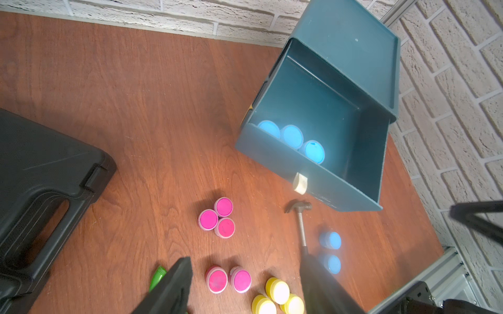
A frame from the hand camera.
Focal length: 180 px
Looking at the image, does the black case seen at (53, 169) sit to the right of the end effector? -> Nope
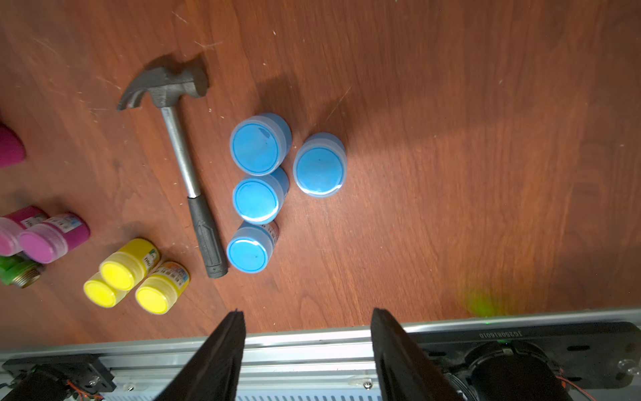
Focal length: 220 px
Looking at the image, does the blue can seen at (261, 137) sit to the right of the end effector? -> Nope
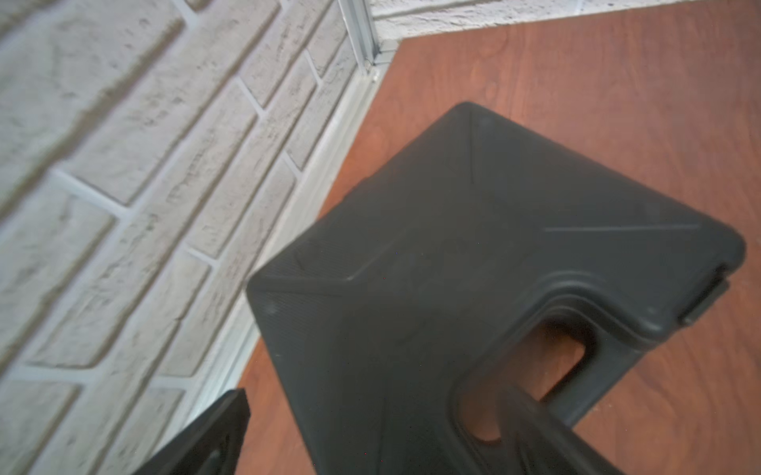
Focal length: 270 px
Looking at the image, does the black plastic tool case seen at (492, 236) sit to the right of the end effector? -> Yep
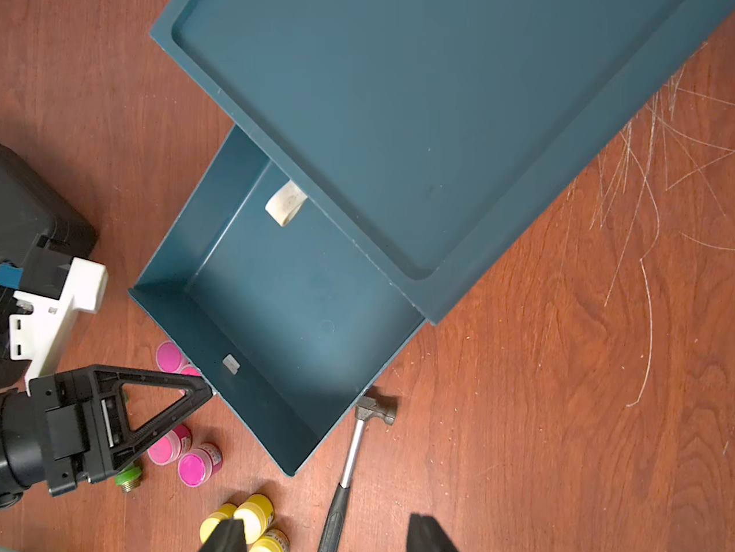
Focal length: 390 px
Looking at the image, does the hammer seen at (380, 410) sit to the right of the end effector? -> Yep
